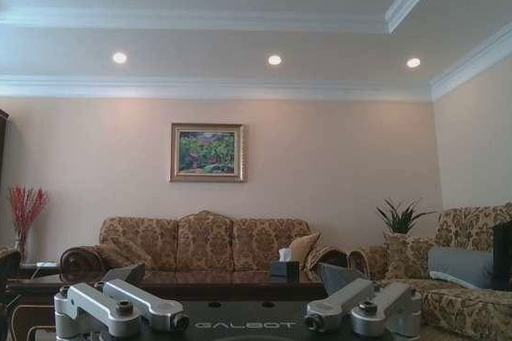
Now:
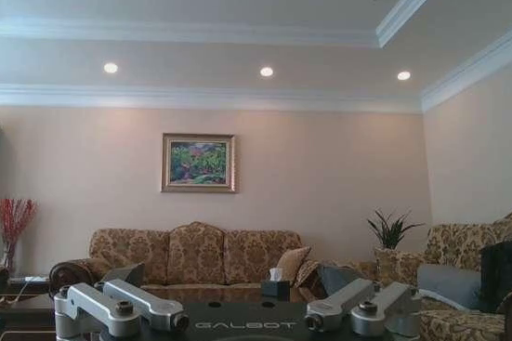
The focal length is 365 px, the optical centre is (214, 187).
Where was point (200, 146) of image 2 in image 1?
[208, 135]
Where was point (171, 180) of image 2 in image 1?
[180, 170]
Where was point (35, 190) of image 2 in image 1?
[46, 180]
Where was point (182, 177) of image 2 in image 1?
[191, 166]
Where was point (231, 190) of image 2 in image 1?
[240, 179]
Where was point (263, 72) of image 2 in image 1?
[271, 60]
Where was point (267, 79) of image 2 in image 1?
[275, 68]
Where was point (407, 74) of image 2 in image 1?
[417, 61]
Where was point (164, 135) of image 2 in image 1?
[173, 125]
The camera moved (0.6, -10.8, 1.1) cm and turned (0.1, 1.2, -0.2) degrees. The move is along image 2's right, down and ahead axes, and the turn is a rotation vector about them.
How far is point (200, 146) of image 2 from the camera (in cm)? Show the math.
Same point in image 1: (208, 135)
Lens distortion: small
With the camera's turn undone = (208, 135) rotated by (-0.1, -1.2, 0.2) degrees = (201, 136)
Shift in y = 136 - 146 = -10 px
Pixels from centre = 136 - 187 = -51 px
Depth = (focal length · move down - pixels from centre · move ahead) / shift = (365 · (-10.8) - (-51) · 1.1) / (-10) = (-3942 - (-56.1)) / (-10) = -3885.9 / (-10) = 388.6 cm
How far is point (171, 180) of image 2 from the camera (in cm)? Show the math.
Same point in image 1: (180, 170)
Lens distortion: small
With the camera's turn undone = (180, 170) rotated by (-0.1, -1.2, 0.2) degrees = (172, 170)
Shift in y = 170 - 180 = -10 px
Pixels from centre = 170 - 187 = -17 px
Depth = (focal length · move down - pixels from centre · move ahead) / shift = (365 · (-10.8) - (-17) · 1.1) / (-10) = (-3942 - (-18.7)) / (-10) = -3923.3 / (-10) = 392.3 cm
